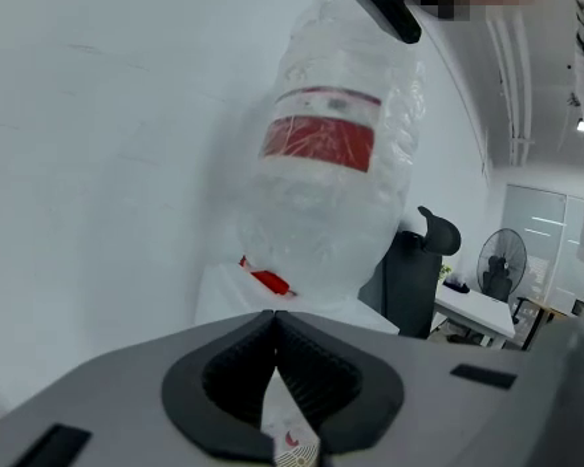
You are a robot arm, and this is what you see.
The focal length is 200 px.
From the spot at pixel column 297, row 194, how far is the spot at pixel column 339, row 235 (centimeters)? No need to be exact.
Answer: approximately 7 cm
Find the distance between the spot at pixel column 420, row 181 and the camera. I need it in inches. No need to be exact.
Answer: approximately 33 in
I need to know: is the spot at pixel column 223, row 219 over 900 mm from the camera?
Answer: no
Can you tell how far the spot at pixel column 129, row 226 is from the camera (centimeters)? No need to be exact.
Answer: approximately 29 cm
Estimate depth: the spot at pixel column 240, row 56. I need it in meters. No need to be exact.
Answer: approximately 0.31 m
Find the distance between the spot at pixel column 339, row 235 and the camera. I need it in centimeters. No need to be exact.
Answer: approximately 24 cm
